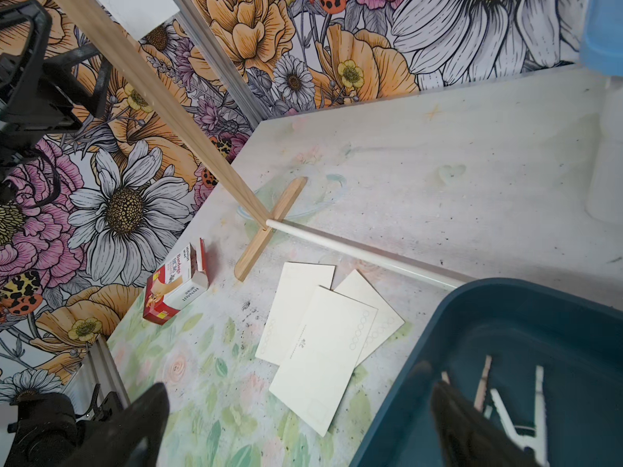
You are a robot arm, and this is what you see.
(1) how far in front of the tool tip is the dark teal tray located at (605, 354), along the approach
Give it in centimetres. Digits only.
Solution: 8.0
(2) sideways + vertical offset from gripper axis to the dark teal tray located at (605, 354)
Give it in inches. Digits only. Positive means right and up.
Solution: 9.1, -2.7
